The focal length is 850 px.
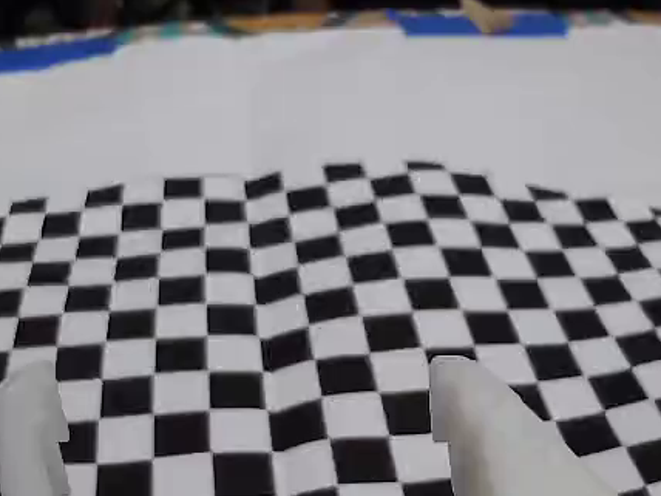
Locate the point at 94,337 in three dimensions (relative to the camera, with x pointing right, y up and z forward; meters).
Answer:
(-0.094, -0.036, 0.327)

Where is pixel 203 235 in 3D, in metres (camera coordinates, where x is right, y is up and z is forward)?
(-0.059, 0.006, 0.388)

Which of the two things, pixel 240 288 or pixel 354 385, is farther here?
pixel 240 288

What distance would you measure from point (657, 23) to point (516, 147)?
282 millimetres

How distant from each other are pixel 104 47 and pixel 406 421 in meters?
0.416

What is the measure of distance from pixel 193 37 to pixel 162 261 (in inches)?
10.96

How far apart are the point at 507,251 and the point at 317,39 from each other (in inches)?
10.88

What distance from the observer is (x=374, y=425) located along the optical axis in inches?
11.26

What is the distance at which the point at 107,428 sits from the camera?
0.285 metres

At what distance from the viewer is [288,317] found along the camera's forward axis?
1.110ft

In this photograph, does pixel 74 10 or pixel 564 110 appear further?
pixel 74 10

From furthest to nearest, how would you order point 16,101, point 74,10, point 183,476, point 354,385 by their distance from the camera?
point 74,10, point 16,101, point 354,385, point 183,476

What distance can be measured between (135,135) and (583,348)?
10.96 inches

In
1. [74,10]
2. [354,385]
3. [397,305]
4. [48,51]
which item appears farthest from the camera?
[74,10]

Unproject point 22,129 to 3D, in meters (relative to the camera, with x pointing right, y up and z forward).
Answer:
(-0.190, 0.072, 0.485)

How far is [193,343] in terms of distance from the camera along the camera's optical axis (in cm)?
32.3

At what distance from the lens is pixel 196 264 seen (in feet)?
1.206

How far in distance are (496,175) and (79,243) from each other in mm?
210

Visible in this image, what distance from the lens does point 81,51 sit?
0.586 meters

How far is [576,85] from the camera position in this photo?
20.73 inches

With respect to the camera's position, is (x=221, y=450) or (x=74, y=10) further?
(x=74, y=10)

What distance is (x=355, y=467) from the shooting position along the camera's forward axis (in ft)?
0.887

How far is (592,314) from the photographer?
1.112 ft
